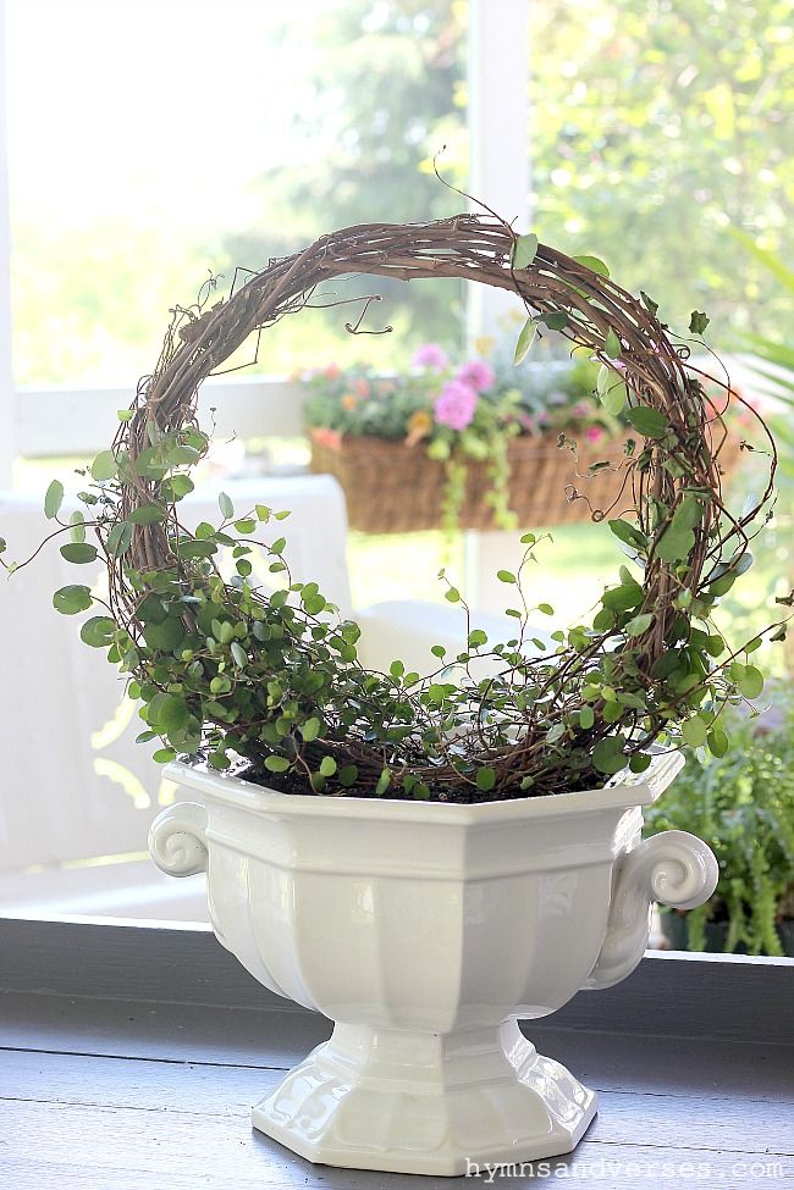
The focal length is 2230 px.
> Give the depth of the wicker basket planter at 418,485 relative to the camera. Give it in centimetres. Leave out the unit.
308.8
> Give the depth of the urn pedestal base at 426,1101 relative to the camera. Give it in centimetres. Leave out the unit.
109.8
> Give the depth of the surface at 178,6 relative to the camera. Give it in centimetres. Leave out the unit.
340.0
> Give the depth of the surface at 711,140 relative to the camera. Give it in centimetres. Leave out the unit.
409.7
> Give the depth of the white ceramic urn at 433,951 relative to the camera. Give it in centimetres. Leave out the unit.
105.9
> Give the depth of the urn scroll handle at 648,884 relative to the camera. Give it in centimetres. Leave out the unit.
111.8
